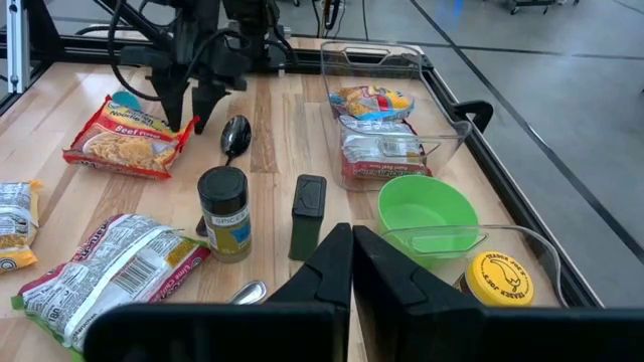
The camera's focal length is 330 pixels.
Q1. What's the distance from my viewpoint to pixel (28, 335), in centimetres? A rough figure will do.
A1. 29 cm.

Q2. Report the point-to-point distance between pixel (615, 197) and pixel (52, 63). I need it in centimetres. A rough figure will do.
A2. 259 cm.

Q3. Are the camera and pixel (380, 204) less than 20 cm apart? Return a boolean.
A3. False

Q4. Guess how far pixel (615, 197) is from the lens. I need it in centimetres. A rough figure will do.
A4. 190 cm.

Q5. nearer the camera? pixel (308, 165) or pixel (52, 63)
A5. Pixel (308, 165).

